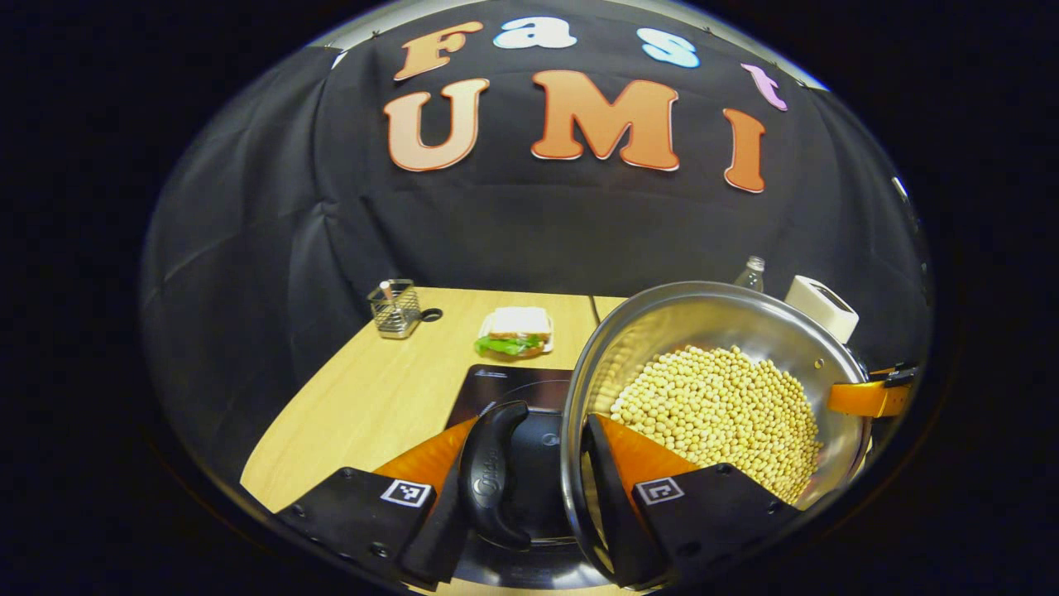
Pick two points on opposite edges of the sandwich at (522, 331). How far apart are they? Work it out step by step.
True span: about 11.5 cm
Endpoints: (482, 331), (551, 331)
Span in pixels = 551 - 482 = 69 px
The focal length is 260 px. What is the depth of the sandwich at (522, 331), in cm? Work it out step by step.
Distance = focal length * true span / span in pixels = 260 * 11.5 / 69 = 43.3 cm
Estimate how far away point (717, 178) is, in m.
0.420
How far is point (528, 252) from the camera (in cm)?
61.2
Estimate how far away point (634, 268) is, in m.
0.599
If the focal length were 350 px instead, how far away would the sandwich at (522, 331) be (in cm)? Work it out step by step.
Distance = focal length * true span / span in pixels = 350 * 11.5 / 69 = 58.3 cm
